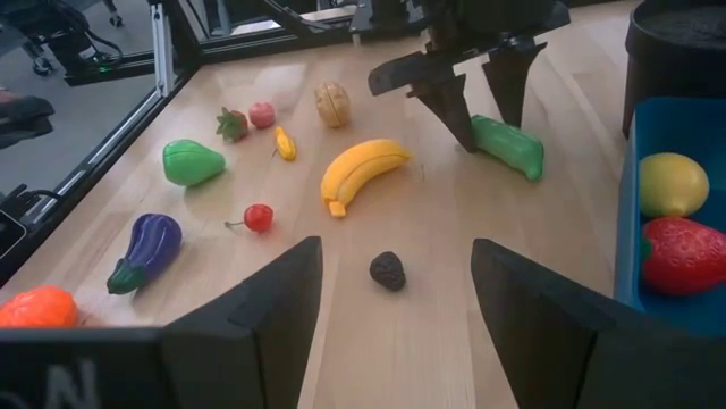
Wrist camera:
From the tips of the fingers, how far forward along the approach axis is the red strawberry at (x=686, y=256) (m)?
0.081 m.
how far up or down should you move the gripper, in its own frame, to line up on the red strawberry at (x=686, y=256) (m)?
0.042 m down.
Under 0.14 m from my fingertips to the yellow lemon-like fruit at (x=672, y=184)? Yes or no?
No.
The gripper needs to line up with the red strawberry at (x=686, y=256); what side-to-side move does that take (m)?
0.167 m right.
